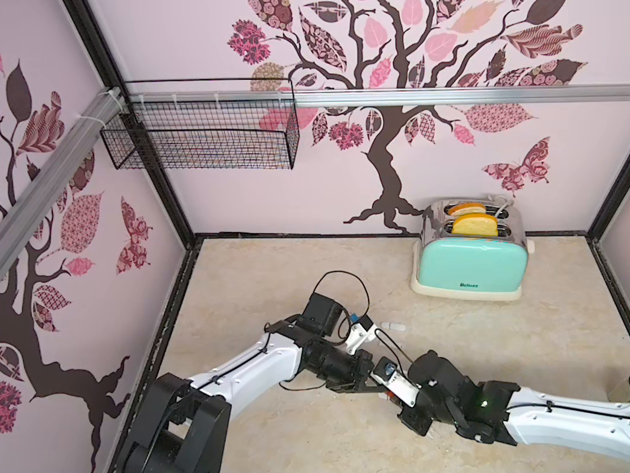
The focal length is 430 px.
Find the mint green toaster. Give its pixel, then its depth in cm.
(468, 248), 97.2 cm
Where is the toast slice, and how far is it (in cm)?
(476, 224), 98.2 cm
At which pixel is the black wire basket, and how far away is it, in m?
(213, 123), 0.959 m
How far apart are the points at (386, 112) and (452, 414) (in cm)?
69.4
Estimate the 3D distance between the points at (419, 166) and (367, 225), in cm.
23.6
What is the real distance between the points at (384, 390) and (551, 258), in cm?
70.2
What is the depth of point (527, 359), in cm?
98.6
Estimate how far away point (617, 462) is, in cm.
84.0
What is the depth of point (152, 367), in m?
1.036
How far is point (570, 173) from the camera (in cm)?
112.8
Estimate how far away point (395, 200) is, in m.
1.196
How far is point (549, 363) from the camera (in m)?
0.975
